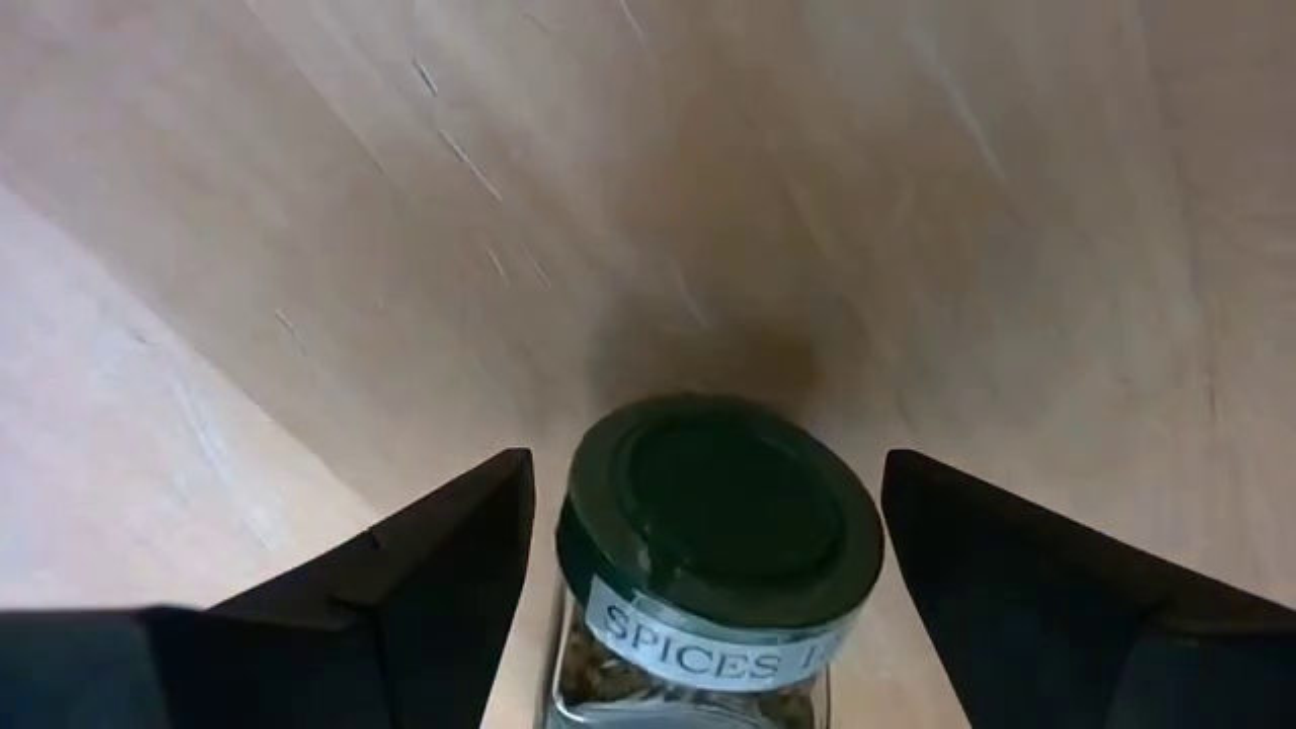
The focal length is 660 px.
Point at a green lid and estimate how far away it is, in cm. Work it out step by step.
Pixel: (721, 523)
Opposite edges: (570, 482), (882, 543)
Span in the image = sqrt((882 - 570)^2 + (543 - 482)^2) = 318 px
Real span ≈ 4.2 cm
Distance from the camera = focal length * real span / span in the image = 660 * 4.2 / 318 = 8.7 cm
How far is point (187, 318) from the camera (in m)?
0.104
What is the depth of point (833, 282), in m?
0.099
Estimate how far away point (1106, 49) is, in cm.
8.2
